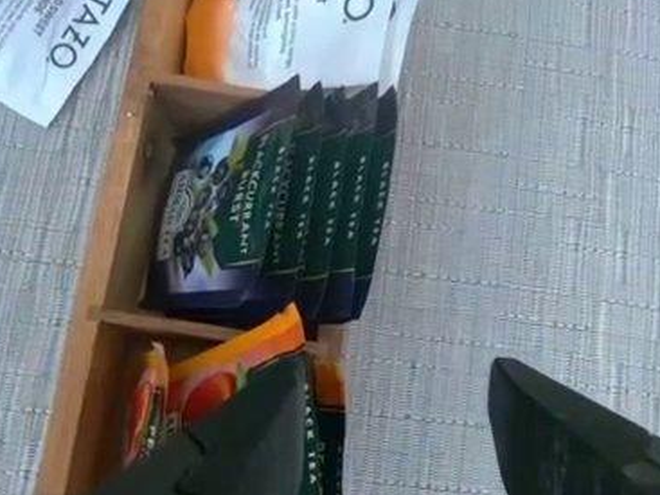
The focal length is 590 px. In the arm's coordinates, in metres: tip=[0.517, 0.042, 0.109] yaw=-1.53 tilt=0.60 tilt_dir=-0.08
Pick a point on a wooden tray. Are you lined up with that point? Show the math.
Wooden tray: pixel (112, 247)
Spot straight below the gripper: (339, 418)
Gap right in the image ≈ -0.073 m
Gap up in the image ≈ 0.049 m
Image right, in the arm's axes = (cos(yaw), sin(yaw)) = (cos(-1.53), sin(-1.53)) = (0.041, -0.999)
Image up, in the arm's axes = (-sin(yaw), cos(yaw)) = (0.999, 0.041)
Move = gap right * image right + gap up * image up = -0.073 * (0.041, -0.999) + 0.049 * (0.999, 0.041) = (0.046, 0.075) m
Target = tip + move = (0.517, 0.042) + (0.046, 0.075) = (0.563, 0.117) m
Distance to move = sqrt(0.046^2 + 0.075^2) = 0.088 m
Lined up (within 0.02 m)? 0.088 >= 0.02, so no
